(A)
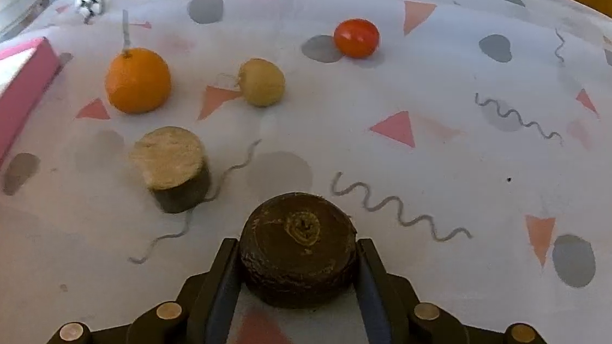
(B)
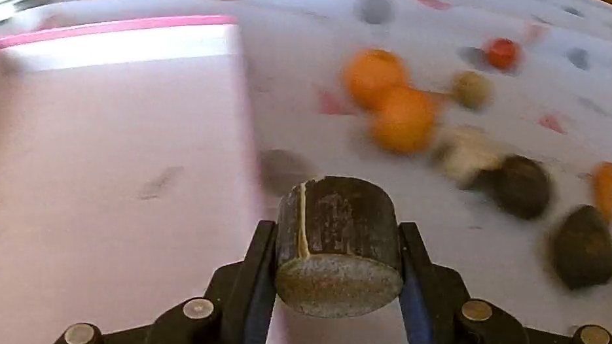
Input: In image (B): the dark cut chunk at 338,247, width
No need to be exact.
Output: About 3 centimeters
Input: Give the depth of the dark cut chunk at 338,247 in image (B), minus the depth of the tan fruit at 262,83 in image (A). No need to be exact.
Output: -8 centimeters
